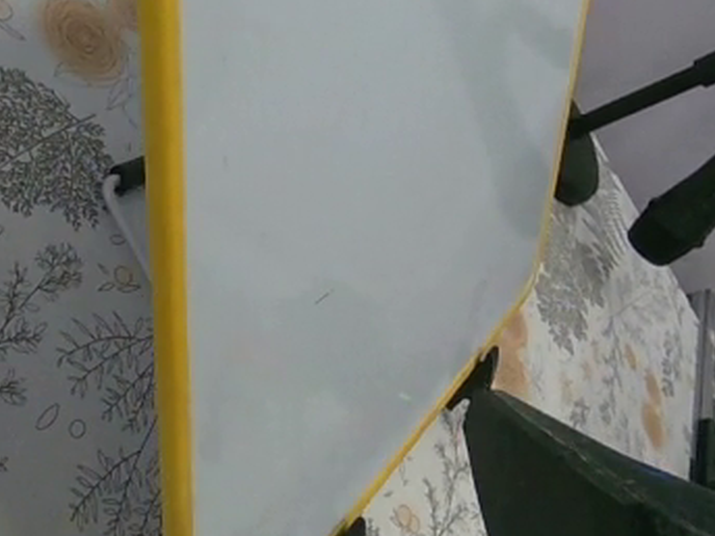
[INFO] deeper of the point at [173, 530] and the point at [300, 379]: The point at [300, 379].
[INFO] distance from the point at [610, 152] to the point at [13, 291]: 71.2 cm.
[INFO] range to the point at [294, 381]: 22.9 cm.
